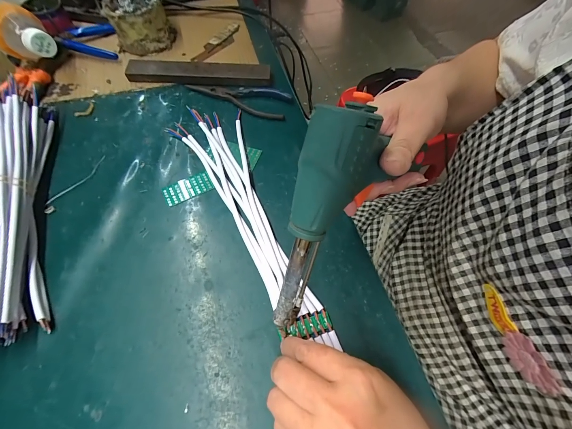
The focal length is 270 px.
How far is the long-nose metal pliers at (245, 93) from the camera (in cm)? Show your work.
Opposite edges: (185, 85), (293, 102)
True size across the view ≈ 15.7 cm
Size in the image = √((293 - 185)² + (102 - 85)²) = 109 px
Depth = focal length · true size / size in the image = 270 · 15.7 / 109 = 38.9 cm
